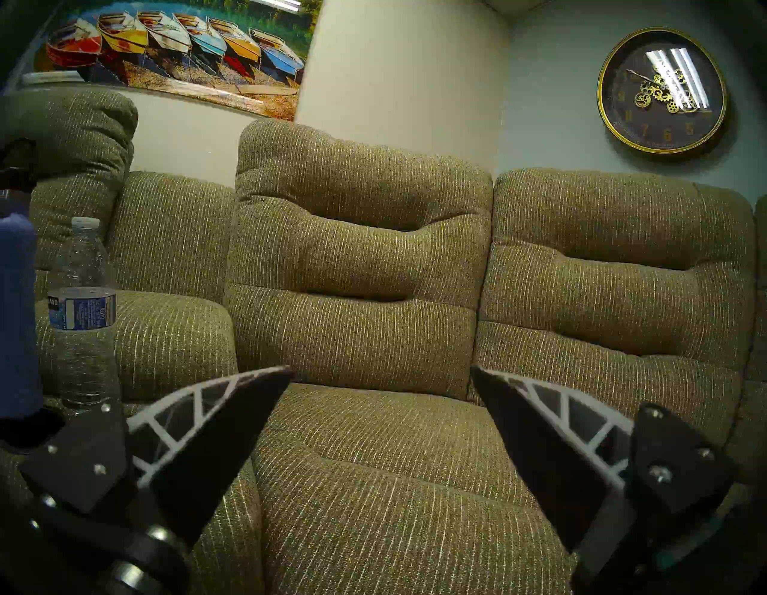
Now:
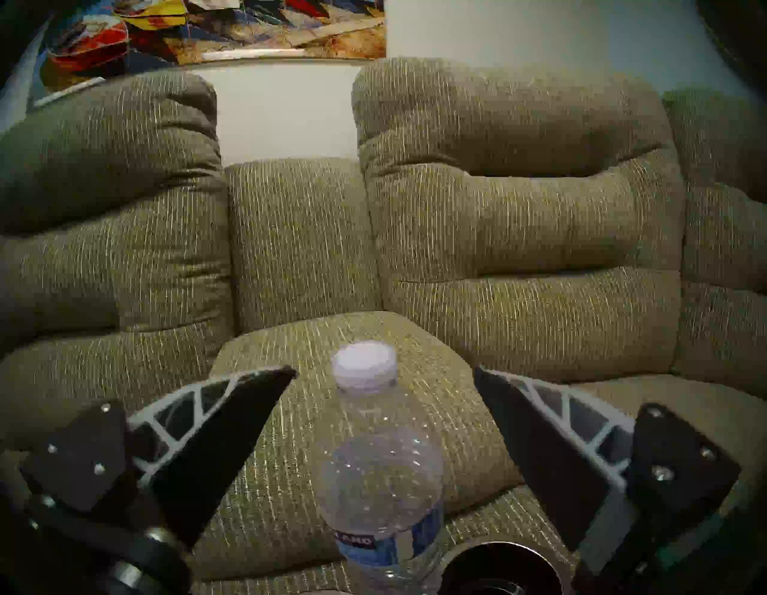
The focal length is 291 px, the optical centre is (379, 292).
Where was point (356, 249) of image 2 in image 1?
[209, 253]
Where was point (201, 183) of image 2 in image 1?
[100, 174]
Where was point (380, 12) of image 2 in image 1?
[297, 85]
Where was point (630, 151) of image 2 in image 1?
[441, 214]
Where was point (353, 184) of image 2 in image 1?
[221, 203]
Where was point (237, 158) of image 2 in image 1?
[148, 170]
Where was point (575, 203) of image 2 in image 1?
[381, 245]
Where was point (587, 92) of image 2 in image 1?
[413, 167]
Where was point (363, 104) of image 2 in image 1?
[242, 147]
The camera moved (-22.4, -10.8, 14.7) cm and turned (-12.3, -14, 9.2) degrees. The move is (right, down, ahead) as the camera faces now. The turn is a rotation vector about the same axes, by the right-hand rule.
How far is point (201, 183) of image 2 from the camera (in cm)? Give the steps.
Same point in image 1: (100, 174)
Lens distortion: too large to triangulate
Depth by eye ~ 46.1 cm
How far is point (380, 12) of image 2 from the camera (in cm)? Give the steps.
Same point in image 1: (297, 85)
Lens distortion: too large to triangulate
Depth by eye ~ 78.0 cm
